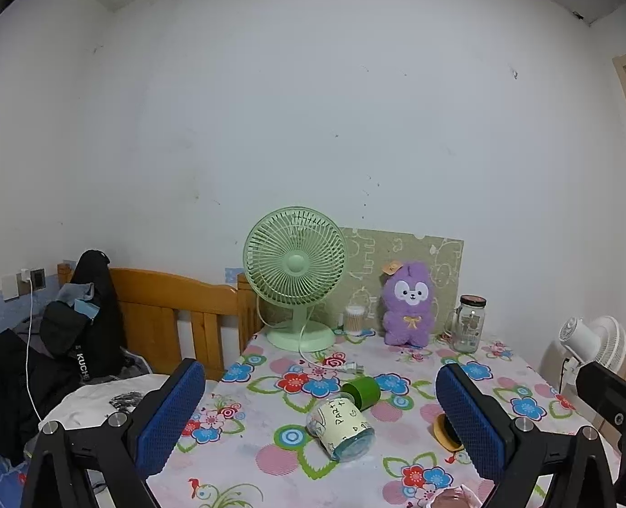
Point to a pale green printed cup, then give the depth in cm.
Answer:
(344, 424), 29 centimeters
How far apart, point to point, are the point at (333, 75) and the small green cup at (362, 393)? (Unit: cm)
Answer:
82 centimeters
